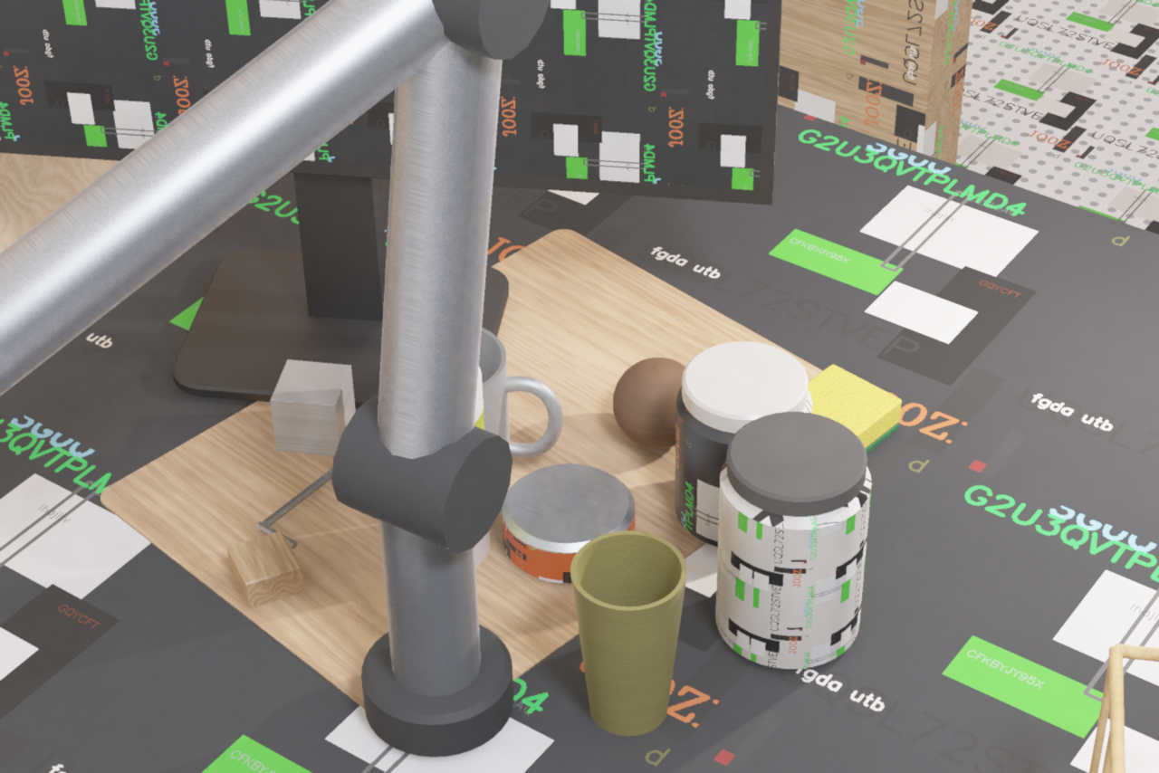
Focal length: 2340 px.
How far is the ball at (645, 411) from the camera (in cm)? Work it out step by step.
Real size ≈ 5.8 cm
Opposite edges: (641, 445), (652, 358)
Apparent size = sqrt((652 - 641)^2 + (445 - 358)^2) = 88 px
Depth = focal length * real size / apparent size = 2340 * 5.8 / 88 = 154.2 cm
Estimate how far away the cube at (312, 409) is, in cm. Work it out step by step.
Real size ≈ 6.1 cm
Opposite edges: (309, 452), (317, 362)
Apparent size = sqrt((317 - 309)^2 + (452 - 362)^2) = 90 px
Depth = focal length * real size / apparent size = 2340 * 6.1 / 90 = 158.6 cm
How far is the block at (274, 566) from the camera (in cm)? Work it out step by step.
Real size ≈ 4.0 cm
Opposite edges: (234, 579), (296, 559)
Apparent size = sqrt((296 - 234)^2 + (579 - 559)^2) = 65 px
Depth = focal length * real size / apparent size = 2340 * 4.0 / 65 = 144.0 cm
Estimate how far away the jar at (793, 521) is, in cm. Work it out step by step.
Real size ≈ 15.6 cm
Opposite edges: (788, 668), (798, 412)
Apparent size = sqrt((798 - 788)^2 + (668 - 412)^2) = 256 px
Depth = focal length * real size / apparent size = 2340 * 15.6 / 256 = 142.6 cm
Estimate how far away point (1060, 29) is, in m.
3.57
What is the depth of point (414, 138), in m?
1.17
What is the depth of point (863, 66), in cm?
314.3
